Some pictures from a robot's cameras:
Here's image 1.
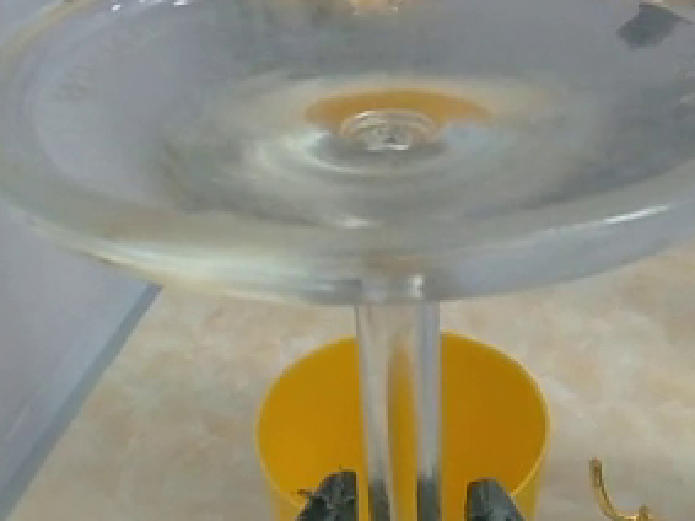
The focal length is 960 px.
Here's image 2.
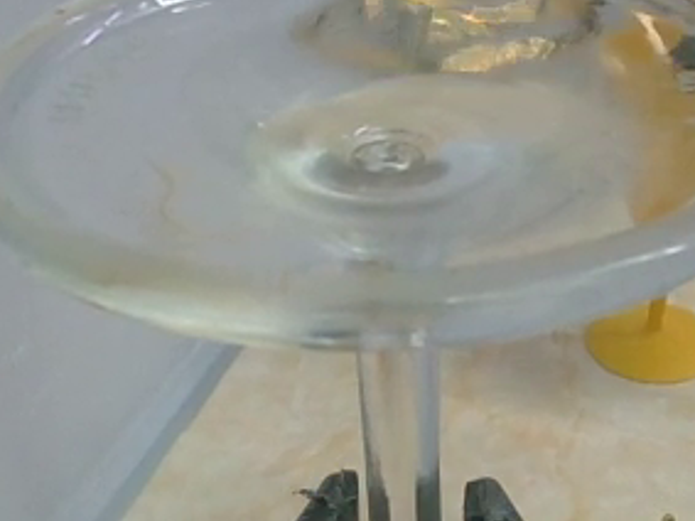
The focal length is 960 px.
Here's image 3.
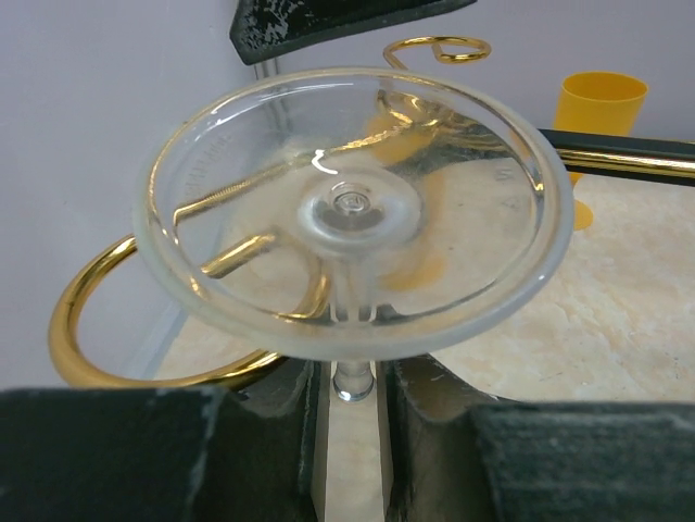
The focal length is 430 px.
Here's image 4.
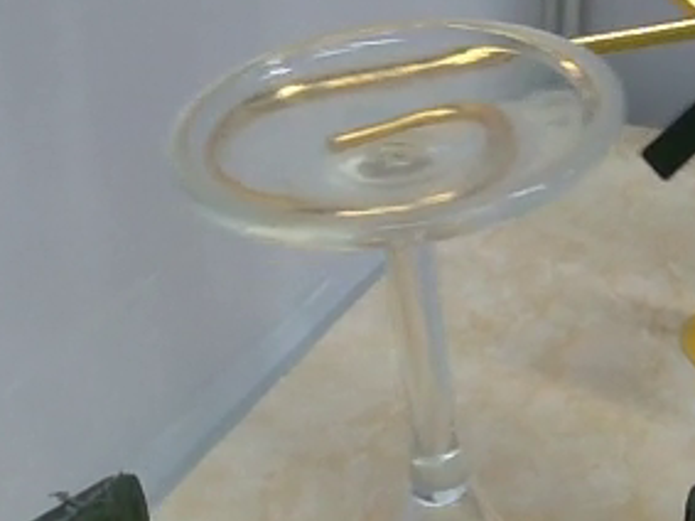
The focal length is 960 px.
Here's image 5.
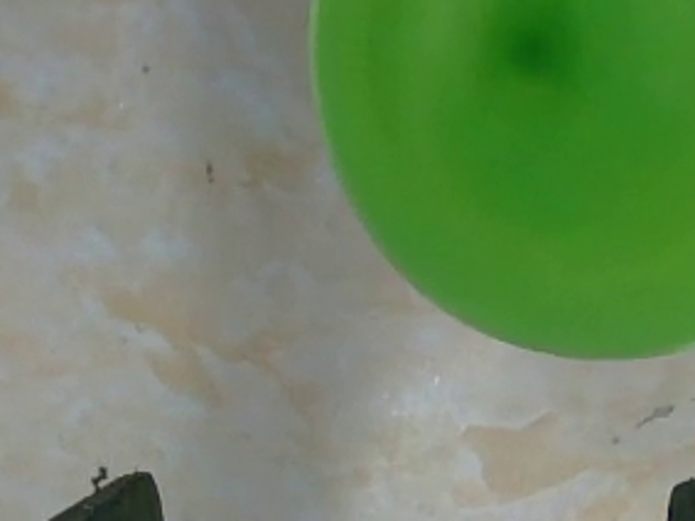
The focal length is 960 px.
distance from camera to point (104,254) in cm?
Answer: 30.8
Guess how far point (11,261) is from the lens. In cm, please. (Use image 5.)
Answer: 31.1
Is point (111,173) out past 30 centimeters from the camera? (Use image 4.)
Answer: Yep
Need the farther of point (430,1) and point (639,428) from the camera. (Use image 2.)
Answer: point (639,428)
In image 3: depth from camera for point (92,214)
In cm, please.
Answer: 36.3
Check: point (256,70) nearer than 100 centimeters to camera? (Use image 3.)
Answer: Yep
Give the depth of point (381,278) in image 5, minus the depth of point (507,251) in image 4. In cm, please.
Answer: -33.0
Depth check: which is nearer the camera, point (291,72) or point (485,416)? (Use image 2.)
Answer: point (291,72)
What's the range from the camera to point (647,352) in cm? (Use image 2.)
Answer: 52.6
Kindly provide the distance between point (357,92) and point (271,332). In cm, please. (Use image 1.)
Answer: 42.8
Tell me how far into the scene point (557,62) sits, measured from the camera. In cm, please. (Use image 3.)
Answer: 59.5
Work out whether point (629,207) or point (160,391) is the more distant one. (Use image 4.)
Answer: point (629,207)
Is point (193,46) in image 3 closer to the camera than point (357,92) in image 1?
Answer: Nope
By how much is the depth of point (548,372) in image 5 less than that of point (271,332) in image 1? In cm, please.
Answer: 27.0
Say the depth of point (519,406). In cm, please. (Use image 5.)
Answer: 30.7
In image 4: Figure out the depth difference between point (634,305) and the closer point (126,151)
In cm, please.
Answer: 11.1
